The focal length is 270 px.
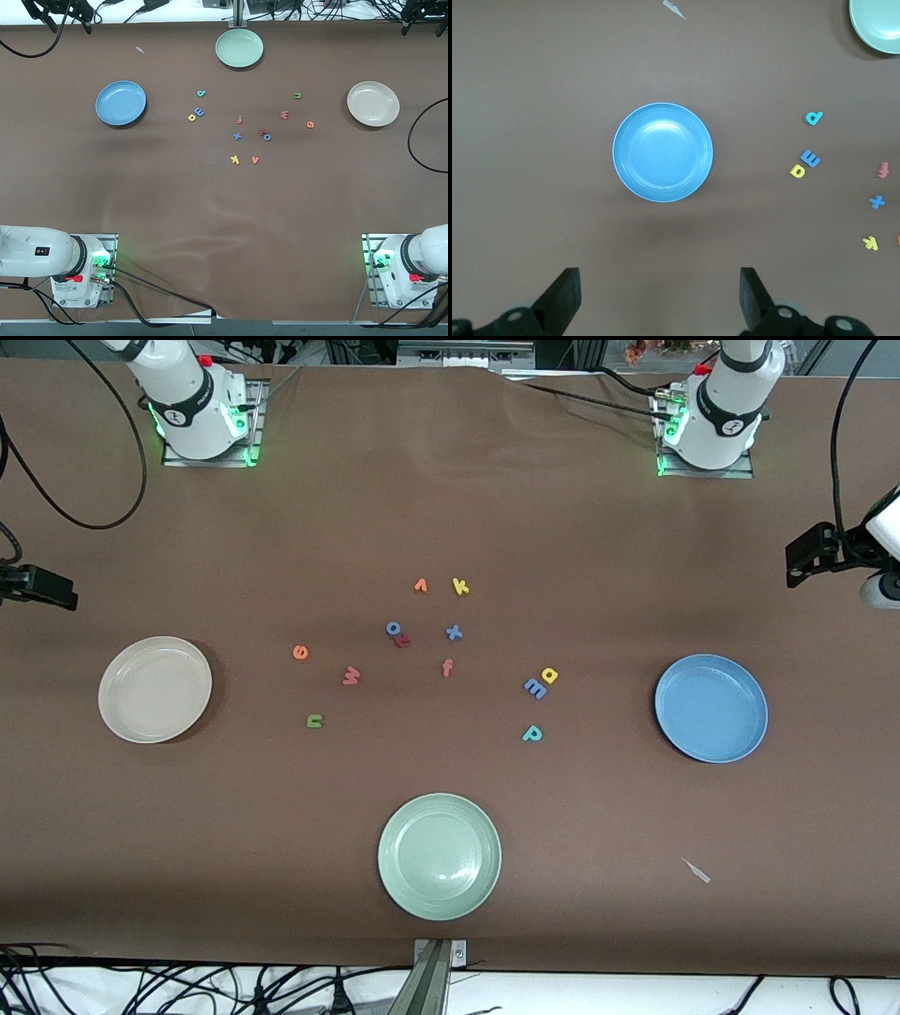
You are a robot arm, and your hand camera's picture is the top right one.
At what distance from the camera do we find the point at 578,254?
594 mm

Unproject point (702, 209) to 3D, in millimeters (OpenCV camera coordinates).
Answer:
(53, 82, 580)

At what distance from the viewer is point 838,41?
0.528 metres

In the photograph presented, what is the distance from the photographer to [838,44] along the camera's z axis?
52.9cm

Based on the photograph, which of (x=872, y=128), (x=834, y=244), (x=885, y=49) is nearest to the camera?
(x=885, y=49)

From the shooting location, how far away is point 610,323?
0.622m

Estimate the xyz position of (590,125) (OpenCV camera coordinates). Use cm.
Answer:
(-17.8, -9.4, 54.9)

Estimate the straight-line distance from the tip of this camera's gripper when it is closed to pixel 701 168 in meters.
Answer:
0.394

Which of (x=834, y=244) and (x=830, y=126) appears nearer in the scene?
(x=830, y=126)

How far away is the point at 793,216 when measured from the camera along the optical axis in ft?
1.917

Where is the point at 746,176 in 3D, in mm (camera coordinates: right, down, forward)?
(143, 12, 569)

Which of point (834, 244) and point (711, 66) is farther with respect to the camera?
point (834, 244)

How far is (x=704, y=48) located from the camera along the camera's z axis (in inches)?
20.78

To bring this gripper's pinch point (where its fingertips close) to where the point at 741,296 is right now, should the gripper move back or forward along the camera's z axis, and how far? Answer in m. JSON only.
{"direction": "back", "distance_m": 0.019}

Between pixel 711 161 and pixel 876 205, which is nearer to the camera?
pixel 711 161

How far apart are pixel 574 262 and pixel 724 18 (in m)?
0.594

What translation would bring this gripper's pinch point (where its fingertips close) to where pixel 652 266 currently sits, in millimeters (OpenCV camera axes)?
(-46, 151, 436)

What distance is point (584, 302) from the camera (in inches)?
24.12

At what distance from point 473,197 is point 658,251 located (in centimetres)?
41.0

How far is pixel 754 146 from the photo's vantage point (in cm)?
55.9

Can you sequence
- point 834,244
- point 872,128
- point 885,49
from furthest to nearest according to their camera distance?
point 834,244
point 872,128
point 885,49

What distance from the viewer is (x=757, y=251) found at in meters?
0.596

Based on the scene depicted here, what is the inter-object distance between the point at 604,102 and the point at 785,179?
1.335ft

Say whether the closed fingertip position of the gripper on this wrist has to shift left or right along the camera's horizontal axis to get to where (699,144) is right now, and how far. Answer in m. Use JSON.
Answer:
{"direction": "right", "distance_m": 0.053}

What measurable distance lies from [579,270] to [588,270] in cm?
2.0

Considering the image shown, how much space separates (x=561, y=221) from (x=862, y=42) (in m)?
0.715

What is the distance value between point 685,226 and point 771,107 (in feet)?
0.997
